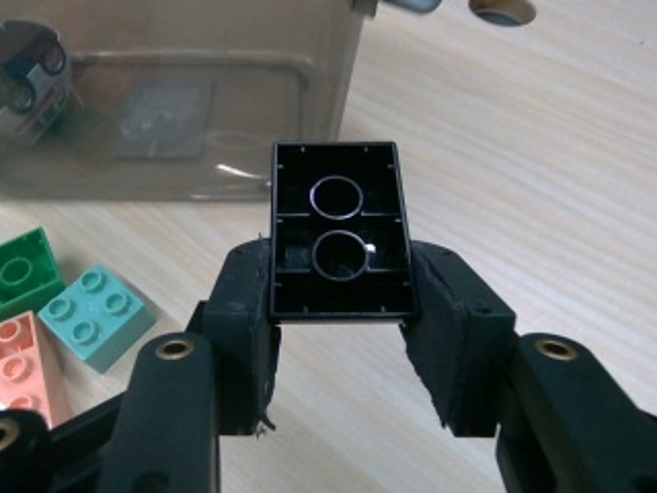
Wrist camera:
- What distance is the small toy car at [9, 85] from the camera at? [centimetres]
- about 15.9 centimetres
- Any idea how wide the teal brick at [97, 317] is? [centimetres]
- about 3.5 centimetres
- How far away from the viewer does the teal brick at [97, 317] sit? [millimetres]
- about 181 millimetres
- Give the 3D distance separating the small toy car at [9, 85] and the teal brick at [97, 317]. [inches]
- about 3.6 inches
